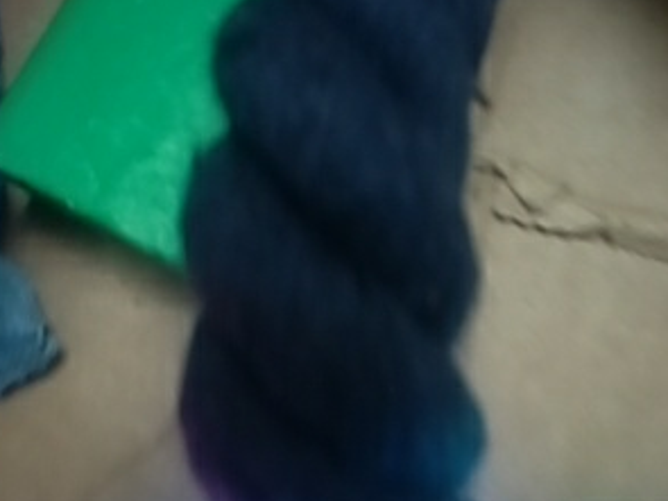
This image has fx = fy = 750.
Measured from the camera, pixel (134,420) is 0.07 m away.
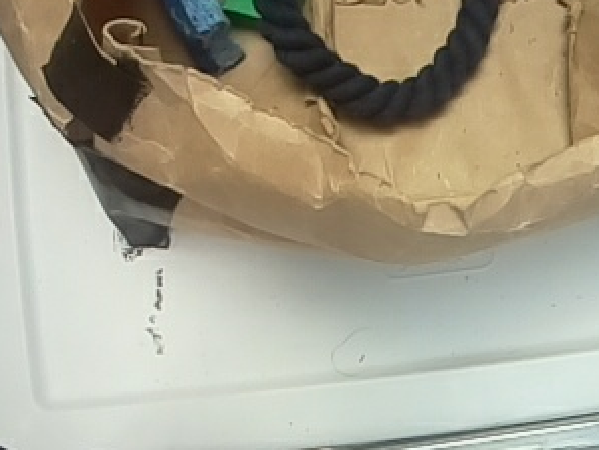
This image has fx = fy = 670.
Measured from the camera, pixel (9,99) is 0.33 m away.
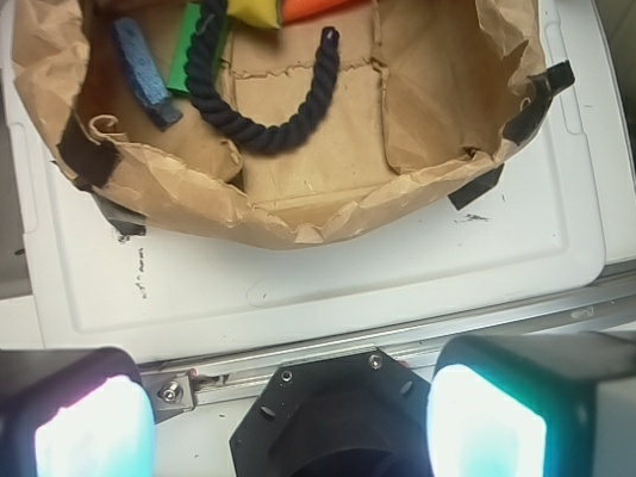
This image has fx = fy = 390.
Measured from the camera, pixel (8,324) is 0.28 m away.
